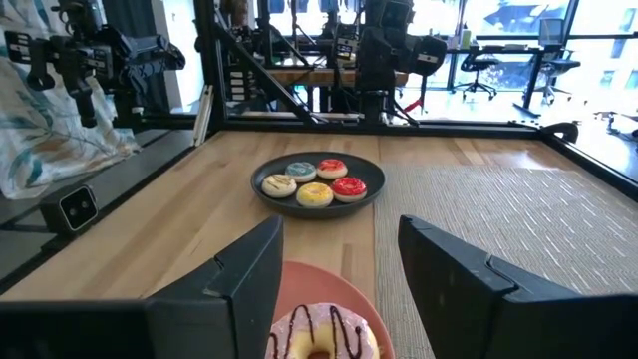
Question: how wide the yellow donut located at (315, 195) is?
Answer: I'd estimate 4.8 cm.

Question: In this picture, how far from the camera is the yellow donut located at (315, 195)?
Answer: Its depth is about 42.9 cm.

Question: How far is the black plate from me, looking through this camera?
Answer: I'd say 51.2 cm.

